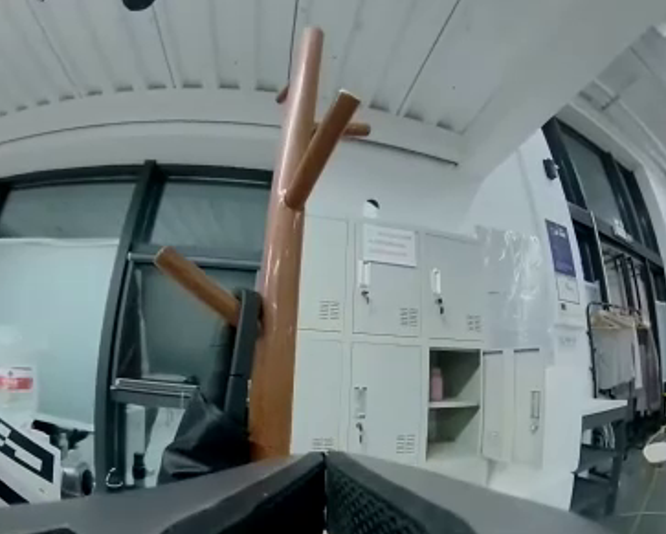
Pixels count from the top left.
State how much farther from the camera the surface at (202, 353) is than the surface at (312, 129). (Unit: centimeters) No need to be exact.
Around 126 cm deeper.
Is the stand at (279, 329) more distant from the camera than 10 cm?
Yes
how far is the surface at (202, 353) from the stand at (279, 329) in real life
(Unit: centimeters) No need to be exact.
I get 162 cm.
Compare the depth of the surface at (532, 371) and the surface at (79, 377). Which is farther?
Farther: the surface at (79, 377)
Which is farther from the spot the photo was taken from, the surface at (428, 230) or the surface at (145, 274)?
The more distant is the surface at (145, 274).
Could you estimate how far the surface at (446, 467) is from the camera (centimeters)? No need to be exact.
Depth: 81 cm.
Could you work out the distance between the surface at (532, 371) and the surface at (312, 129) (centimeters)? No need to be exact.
Roughly 99 cm.
